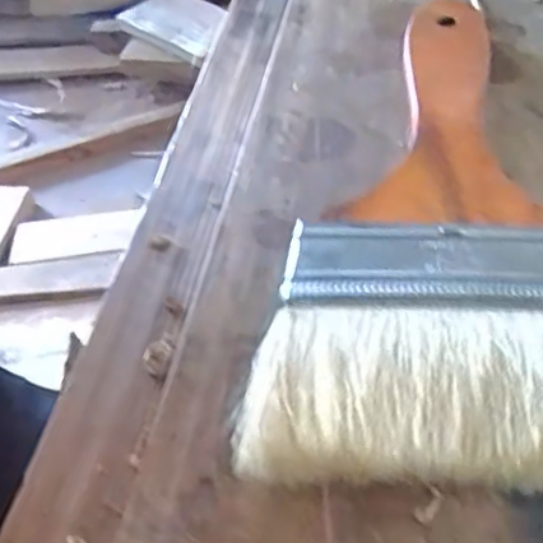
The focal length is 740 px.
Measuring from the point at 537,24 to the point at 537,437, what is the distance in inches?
7.39

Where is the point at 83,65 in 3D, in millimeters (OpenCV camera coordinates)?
(-485, -551, 2106)

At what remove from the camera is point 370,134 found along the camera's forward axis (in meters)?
0.220

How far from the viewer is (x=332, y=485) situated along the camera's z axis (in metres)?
0.141

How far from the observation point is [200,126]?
0.861 feet

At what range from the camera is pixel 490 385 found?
13.7 cm

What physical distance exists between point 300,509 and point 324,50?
16.8cm

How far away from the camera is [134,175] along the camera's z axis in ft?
5.586

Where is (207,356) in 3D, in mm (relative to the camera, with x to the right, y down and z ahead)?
(-13, 19, 170)

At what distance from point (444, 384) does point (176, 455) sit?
55 mm

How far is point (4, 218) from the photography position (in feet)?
5.464

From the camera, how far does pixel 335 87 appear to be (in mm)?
242

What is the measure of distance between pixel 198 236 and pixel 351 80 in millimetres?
73

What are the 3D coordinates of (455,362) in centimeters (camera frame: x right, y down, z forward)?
(3.6, 1.8, 14.1)

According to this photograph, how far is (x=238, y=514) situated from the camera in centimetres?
14.2

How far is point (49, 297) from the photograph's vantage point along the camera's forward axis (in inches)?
56.34

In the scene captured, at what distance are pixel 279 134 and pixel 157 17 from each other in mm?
1883
